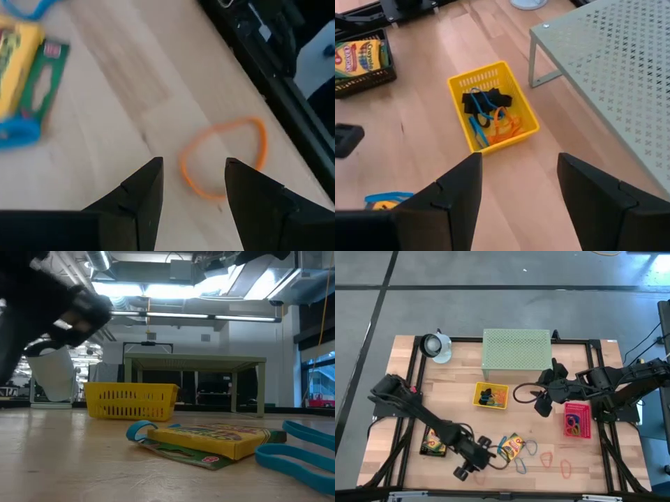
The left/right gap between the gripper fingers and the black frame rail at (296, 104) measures 8.6 centimetres to the right.
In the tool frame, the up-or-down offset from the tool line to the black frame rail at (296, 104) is 1.2 centimetres up.
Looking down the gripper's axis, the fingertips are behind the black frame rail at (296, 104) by 7.3 centimetres.
